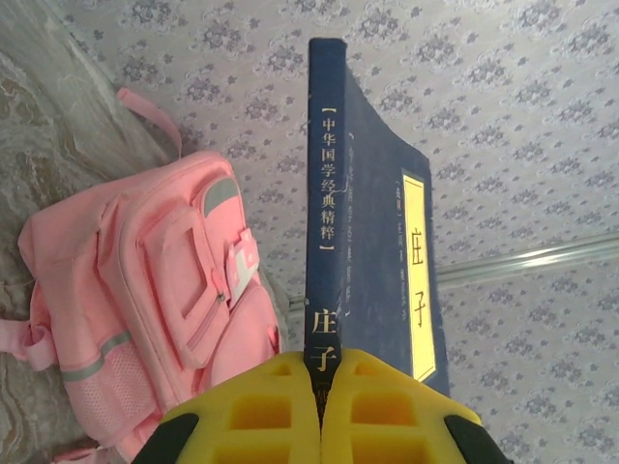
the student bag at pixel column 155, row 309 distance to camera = 33.5 centimetres
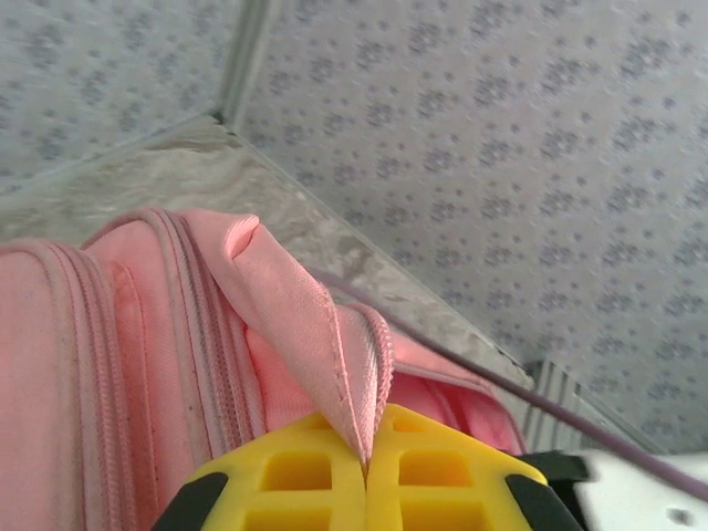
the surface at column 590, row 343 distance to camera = 71.6 centimetres
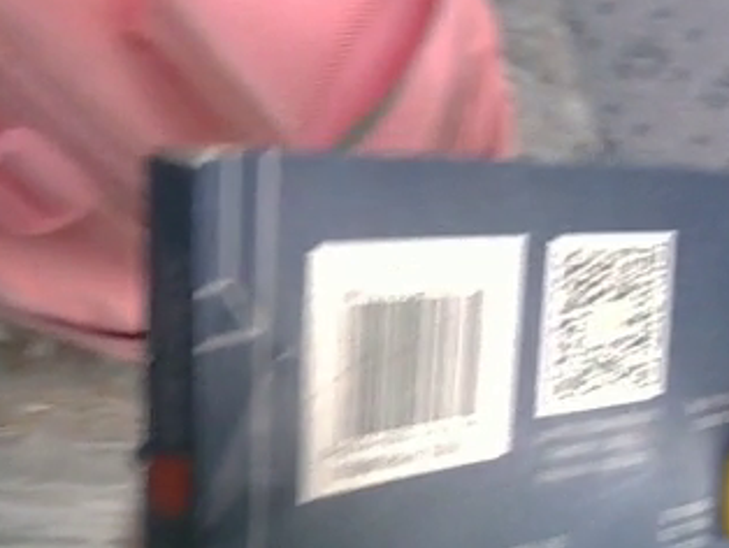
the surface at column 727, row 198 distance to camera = 14.4 centimetres
